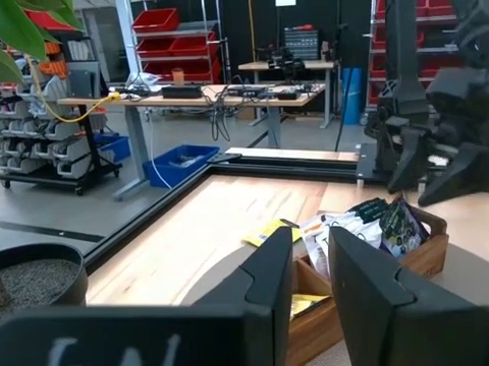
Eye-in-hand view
### From the middle of the image, which direction, right or left, should a sideways sweep go so that it meets the plant pot at (29,255) on its way to the border?
left

### Pushed sideways the short way to the frame's border, which border does the plant pot at (29,255) hit, left or right?
left

